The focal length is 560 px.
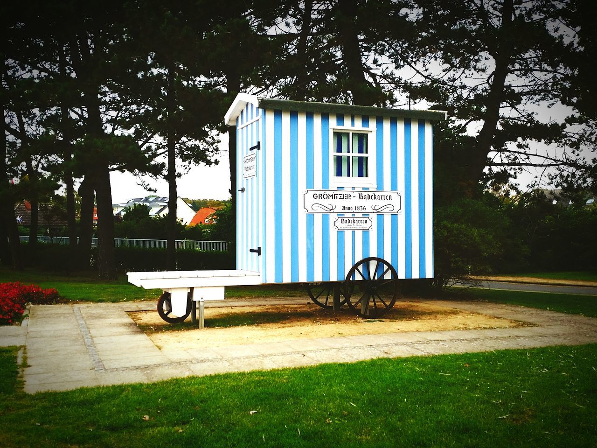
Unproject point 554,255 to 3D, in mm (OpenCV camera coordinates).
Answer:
(13837, 1728, 30453)

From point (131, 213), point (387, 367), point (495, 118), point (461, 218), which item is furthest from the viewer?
point (131, 213)

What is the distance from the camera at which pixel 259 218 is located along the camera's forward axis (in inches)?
364

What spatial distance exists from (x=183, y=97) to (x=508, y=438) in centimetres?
1407

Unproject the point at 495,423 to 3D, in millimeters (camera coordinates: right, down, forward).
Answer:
(1503, 1520, 4293)

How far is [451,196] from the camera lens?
15.6 metres

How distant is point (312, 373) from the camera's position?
5.69 meters

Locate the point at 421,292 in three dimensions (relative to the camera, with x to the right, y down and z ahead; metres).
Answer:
(3.23, 1.80, 14.82)

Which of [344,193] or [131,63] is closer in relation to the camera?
[344,193]

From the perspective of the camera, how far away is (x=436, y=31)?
1579 centimetres

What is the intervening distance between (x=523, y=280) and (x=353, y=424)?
2224 centimetres

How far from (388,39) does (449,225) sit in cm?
616

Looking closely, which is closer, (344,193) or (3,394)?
(3,394)

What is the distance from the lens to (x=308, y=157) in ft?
30.6

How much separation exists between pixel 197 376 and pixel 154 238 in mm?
26334

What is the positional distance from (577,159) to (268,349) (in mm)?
14396

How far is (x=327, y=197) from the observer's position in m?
9.41

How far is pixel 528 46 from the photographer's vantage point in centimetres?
1501

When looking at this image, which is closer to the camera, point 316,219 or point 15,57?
point 316,219

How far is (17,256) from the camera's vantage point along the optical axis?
82.3ft

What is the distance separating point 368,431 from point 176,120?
13732 mm

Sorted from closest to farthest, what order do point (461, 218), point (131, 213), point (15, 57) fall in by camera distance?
point (461, 218) < point (15, 57) < point (131, 213)

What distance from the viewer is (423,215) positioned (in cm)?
1022
